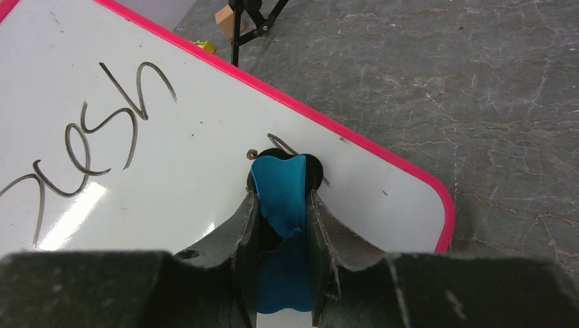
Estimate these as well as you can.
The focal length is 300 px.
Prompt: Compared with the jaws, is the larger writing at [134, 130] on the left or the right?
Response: Left.

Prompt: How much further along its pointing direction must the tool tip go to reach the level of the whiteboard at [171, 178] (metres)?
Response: 0.010 metres.

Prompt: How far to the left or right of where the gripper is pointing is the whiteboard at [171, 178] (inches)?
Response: Left by 2.3 inches.

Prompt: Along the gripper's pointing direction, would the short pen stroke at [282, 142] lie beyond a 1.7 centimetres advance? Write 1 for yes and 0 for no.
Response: 1

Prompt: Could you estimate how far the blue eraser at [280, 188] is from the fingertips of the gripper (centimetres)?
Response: 1.5 centimetres.

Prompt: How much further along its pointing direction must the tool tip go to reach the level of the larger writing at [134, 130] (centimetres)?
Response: 3.1 centimetres.

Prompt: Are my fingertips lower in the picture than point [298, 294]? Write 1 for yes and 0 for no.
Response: 0.

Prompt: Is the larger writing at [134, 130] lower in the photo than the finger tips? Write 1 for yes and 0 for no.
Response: 0.

